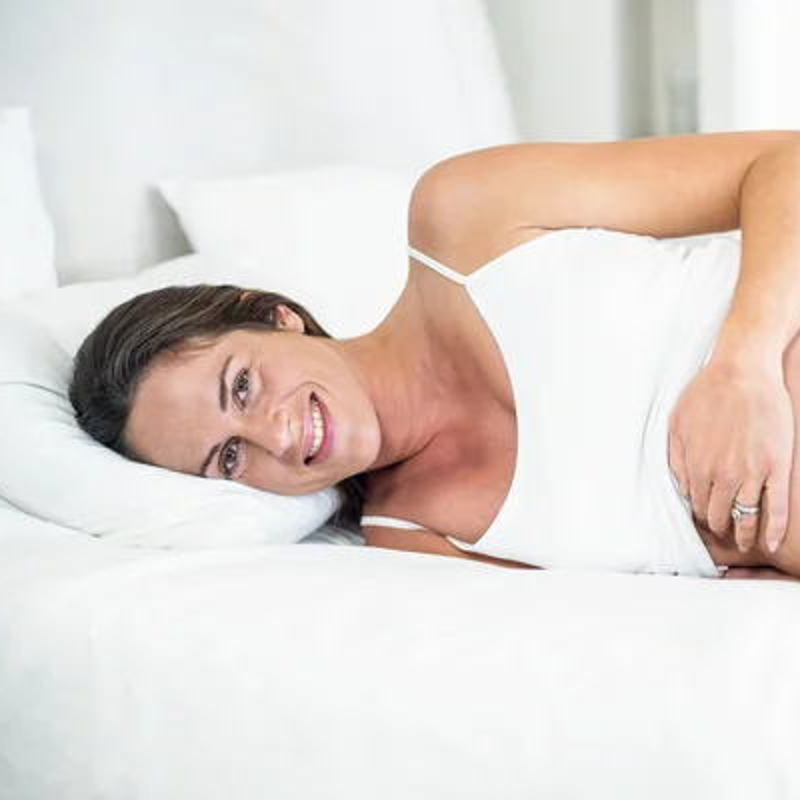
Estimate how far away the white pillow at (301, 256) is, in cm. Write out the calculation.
Edge pixels: (158, 190), (412, 190)
Physical size ≈ 38.2 cm
Size in the image = 412 - 158 = 254 px
Focal length ≈ 1290 px
Depth = focal length · physical size / size in the image = 1290 · 38.2 / 254 = 194.0 cm
